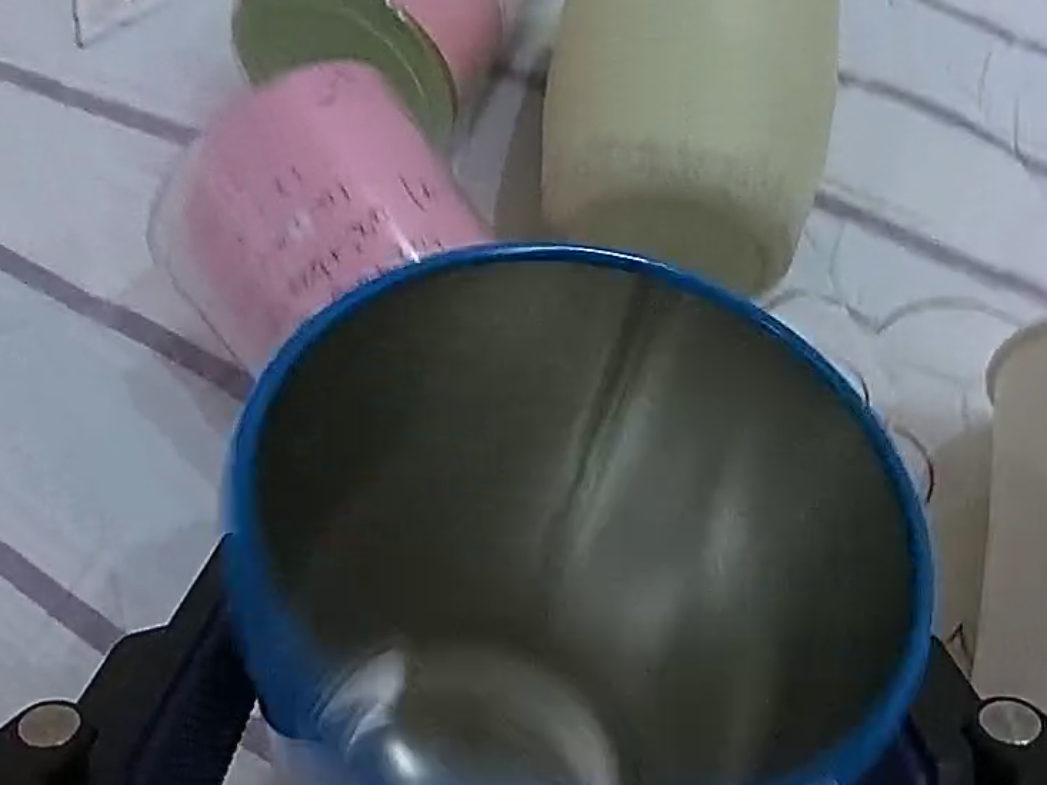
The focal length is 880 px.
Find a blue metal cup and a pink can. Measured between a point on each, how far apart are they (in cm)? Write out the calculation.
Blue metal cup: pixel (577, 561), depth ~ 11.5 cm
Pink can: pixel (314, 186), depth ~ 16.7 cm
Gap in the image plane ~ 7.5 cm
Depth gap = 16.7 - 11.5 = 5.2 cm
Total distance = sqrt(gap in the image plane**2 + depth gap**2) = sqrt(7.5**2 + 5.2**2) = 9.1 cm
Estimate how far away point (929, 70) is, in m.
0.279
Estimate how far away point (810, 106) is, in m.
0.201
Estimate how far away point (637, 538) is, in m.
0.112
